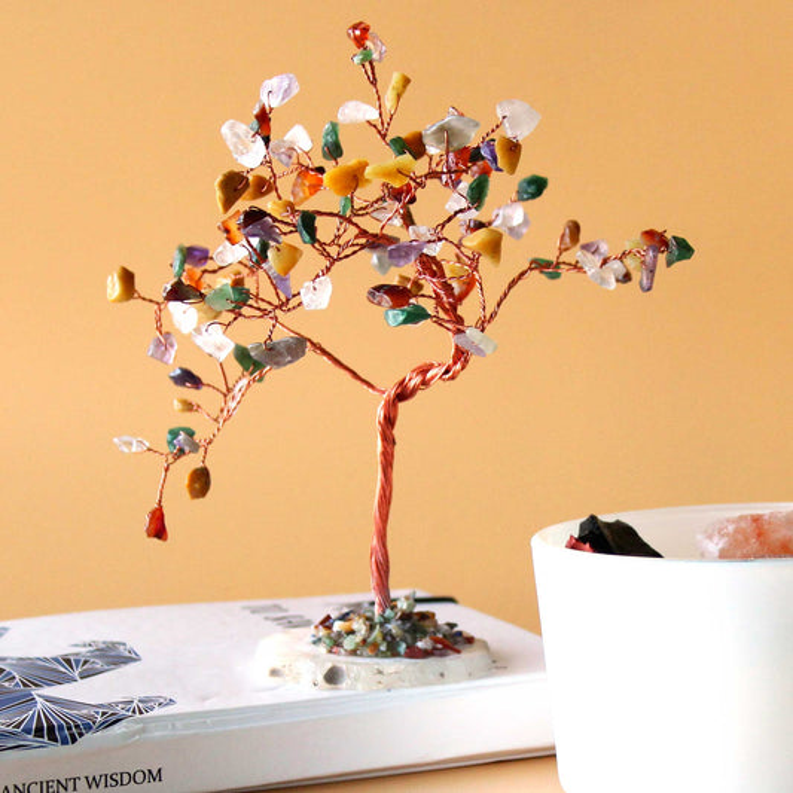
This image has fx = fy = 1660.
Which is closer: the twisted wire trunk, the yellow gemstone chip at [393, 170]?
The yellow gemstone chip

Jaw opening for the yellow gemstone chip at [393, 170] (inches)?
0.3 inches

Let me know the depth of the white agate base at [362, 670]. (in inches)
17.6 inches

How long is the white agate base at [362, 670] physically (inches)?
2.5 inches

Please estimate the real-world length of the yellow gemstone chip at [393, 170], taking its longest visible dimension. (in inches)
0.5 inches

